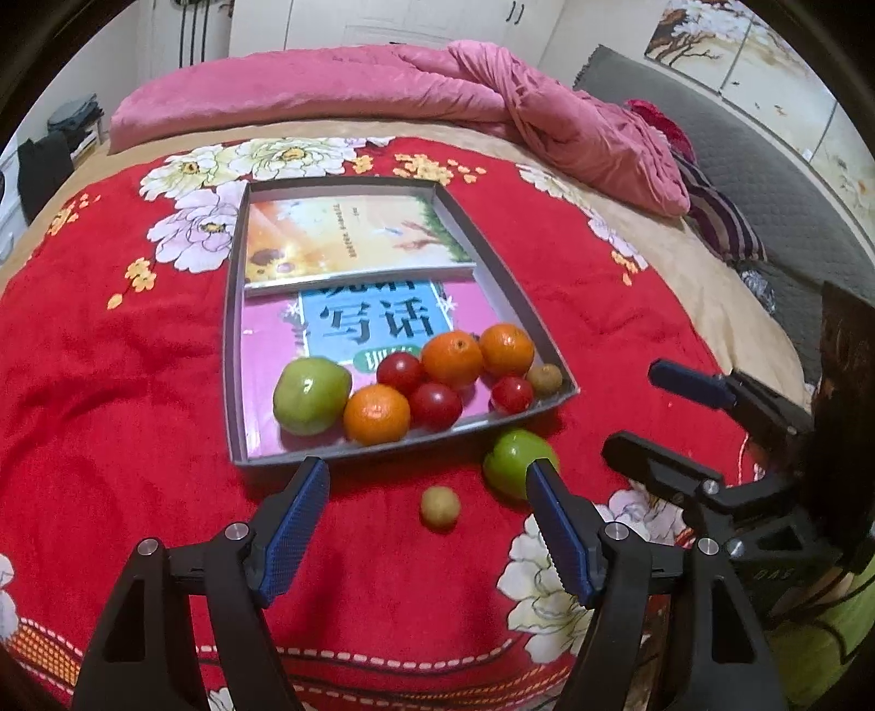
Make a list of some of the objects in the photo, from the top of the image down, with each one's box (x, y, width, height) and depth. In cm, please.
gray shallow box: [223, 177, 356, 304]; 29.2 cm
pink book: [240, 279, 258, 179]; 24.5 cm
orange fruit: [479, 323, 56, 54]; 23.2 cm
orange fruit: [420, 330, 63, 59]; 20.7 cm
red tomato: [376, 352, 49, 45]; 20.6 cm
green apple: [273, 357, 79, 79]; 16.9 cm
small brown round fruit: [526, 364, 38, 34]; 22.6 cm
red tomato: [491, 376, 43, 39]; 22.0 cm
red tomato: [409, 383, 54, 48]; 19.8 cm
orange fruit: [343, 384, 68, 62]; 18.0 cm
green apple: [483, 429, 76, 71]; 19.6 cm
small brown round fruit: [421, 486, 39, 44]; 18.0 cm

